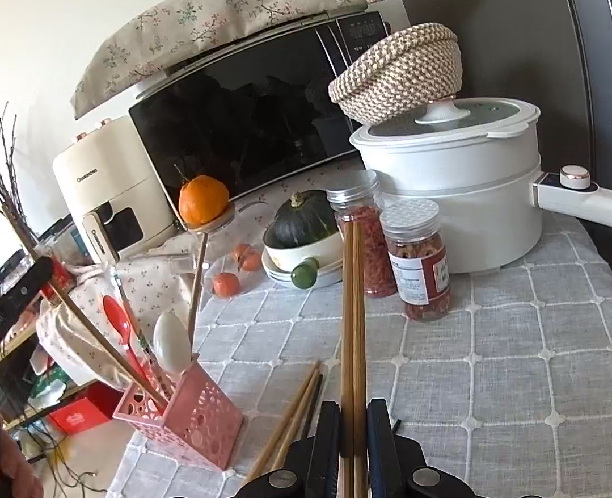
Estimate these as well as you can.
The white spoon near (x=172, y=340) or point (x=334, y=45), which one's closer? That would be the white spoon near (x=172, y=340).
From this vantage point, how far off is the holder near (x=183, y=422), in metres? Roughly 0.253 m from the viewpoint.
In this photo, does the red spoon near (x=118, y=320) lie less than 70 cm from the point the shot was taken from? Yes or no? yes
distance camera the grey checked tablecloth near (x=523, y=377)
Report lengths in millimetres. 243 mm from the camera.
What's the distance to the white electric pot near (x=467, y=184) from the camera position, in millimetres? The white electric pot near (x=467, y=184) sits about 317 mm away.
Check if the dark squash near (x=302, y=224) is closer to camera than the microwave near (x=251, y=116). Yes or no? yes
